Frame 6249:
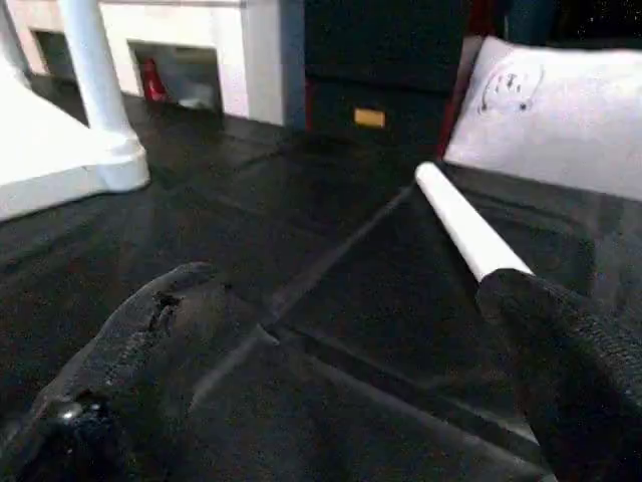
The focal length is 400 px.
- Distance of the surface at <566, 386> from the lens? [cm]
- 7.1 centimeters
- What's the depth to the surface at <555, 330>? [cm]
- 7.3 centimeters
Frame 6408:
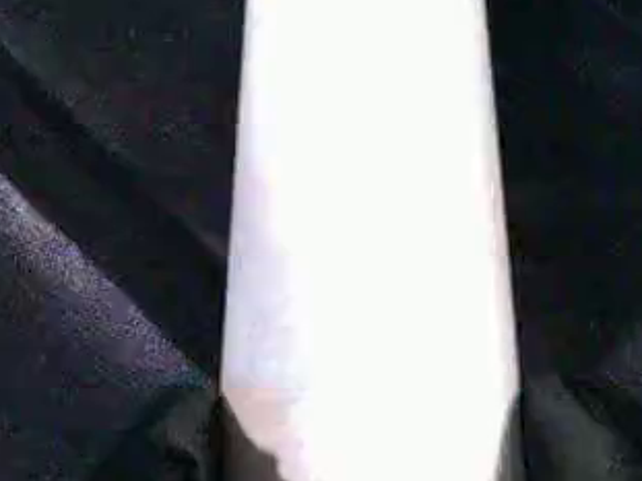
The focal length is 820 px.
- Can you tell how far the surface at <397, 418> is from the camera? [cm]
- 8.7 centimeters
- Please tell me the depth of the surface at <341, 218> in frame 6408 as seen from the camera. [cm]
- 10.1 centimeters
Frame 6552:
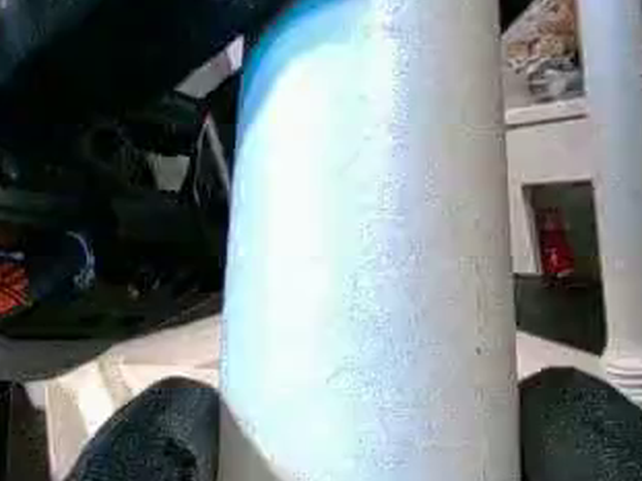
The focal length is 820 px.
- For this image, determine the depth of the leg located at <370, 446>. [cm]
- 8.6 centimeters
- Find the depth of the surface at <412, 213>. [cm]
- 9.9 centimeters
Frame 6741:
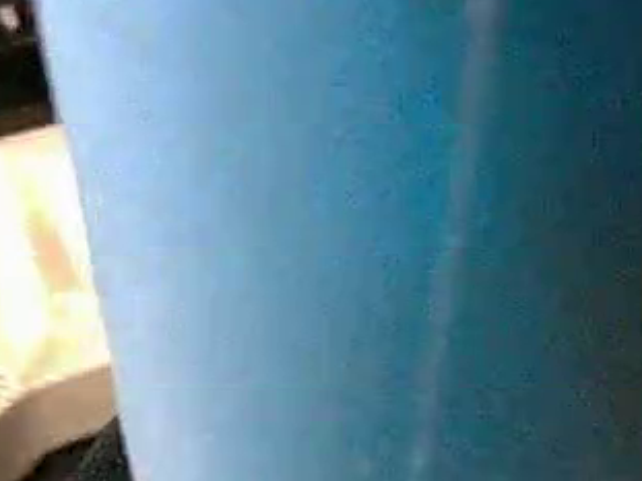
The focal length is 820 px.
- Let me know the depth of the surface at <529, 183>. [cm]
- 3.4 centimeters
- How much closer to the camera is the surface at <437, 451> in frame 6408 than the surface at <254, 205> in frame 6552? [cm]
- 2.1 centimeters
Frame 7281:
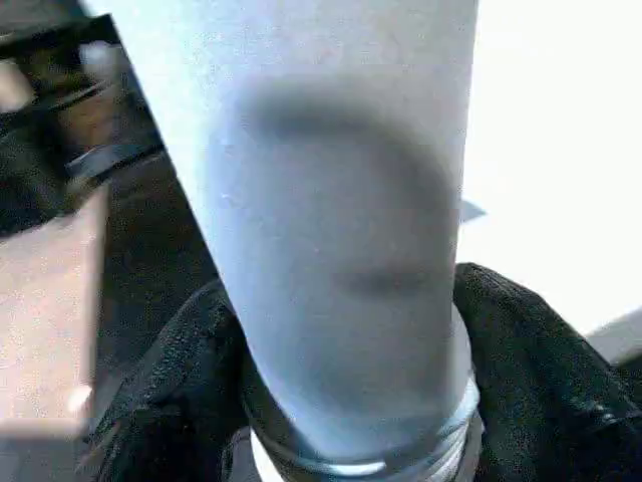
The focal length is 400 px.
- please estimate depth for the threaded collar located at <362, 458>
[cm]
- 7.7 centimeters
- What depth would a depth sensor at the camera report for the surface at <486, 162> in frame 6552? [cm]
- 10.6 centimeters
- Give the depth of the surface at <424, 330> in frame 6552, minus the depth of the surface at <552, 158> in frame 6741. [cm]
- 5.9 centimeters
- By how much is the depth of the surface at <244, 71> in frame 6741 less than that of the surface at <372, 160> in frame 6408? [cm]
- 6.9 centimeters
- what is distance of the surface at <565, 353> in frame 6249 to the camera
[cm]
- 7.2 centimeters
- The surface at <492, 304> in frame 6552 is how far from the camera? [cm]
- 9.8 centimeters
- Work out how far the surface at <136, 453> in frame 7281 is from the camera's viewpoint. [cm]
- 5.3 centimeters
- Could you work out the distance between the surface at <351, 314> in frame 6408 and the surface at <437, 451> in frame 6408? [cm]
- 1.8 centimeters
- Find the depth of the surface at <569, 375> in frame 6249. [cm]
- 7.1 centimeters
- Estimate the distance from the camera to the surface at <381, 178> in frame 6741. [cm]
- 3.5 centimeters
